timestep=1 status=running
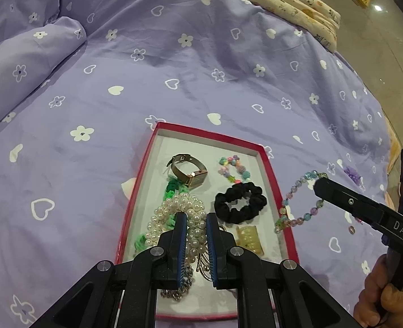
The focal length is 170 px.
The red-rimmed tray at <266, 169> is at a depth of 30.7 centimetres.
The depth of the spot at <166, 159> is 27.7 centimetres.
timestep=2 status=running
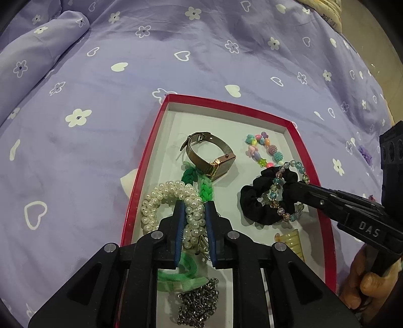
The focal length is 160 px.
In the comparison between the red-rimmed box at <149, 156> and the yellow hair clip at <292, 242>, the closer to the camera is the yellow hair clip.
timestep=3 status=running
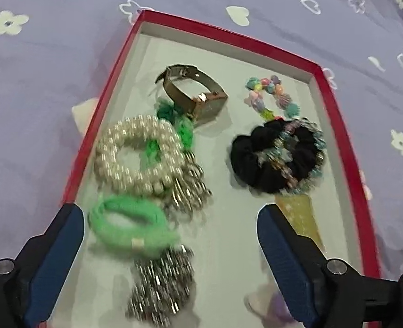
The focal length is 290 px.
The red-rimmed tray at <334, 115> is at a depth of 26.9 centimetres.
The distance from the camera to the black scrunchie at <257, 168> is 20.7 centimetres.
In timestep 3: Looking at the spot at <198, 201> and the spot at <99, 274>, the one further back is the spot at <198, 201>.
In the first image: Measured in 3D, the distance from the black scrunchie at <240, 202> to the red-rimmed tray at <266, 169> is 10.2 centimetres.
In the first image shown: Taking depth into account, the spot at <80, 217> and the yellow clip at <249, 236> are 20.4 centimetres apart.
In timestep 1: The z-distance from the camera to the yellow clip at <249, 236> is 18.6 centimetres.
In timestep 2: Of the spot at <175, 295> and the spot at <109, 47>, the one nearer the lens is the spot at <175, 295>.
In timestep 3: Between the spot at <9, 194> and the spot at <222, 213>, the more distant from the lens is the spot at <222, 213>.
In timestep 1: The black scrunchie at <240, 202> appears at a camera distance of 24.1 centimetres.
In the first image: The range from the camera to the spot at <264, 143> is 39.3 centimetres.
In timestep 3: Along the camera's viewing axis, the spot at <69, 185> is 14.5 centimetres out.
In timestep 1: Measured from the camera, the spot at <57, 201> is 16.6 centimetres away.
